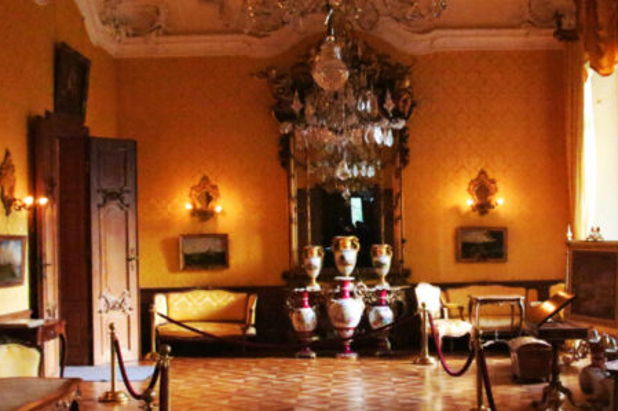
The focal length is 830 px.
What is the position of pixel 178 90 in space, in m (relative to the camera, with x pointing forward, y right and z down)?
(13.89, -2.16, -1.92)

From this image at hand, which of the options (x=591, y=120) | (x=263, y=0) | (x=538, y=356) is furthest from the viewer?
(x=591, y=120)

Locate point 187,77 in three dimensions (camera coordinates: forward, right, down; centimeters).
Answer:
(1390, -200, -213)

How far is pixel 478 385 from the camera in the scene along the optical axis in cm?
779

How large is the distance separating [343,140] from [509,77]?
11.3 ft

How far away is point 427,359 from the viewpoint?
11284 mm

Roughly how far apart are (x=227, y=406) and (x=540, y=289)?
21.4 ft

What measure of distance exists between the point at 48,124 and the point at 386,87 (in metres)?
5.28

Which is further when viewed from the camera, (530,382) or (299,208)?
(299,208)

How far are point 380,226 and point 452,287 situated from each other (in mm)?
1537

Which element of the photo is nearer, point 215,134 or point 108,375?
point 108,375

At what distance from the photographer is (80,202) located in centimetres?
1104

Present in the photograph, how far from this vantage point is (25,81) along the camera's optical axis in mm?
10197

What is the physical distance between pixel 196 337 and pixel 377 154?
4067 millimetres

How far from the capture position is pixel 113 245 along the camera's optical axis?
452 inches

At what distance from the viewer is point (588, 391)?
758 centimetres

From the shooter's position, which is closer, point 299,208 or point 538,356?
point 538,356

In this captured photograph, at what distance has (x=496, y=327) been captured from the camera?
12.3m

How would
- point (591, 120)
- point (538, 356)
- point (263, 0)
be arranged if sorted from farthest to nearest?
point (591, 120) → point (538, 356) → point (263, 0)

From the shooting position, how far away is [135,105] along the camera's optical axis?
13.9 meters

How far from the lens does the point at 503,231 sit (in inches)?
526

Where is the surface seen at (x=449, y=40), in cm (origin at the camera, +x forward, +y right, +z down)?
(1352, 231, -272)

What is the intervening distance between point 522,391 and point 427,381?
1.19m
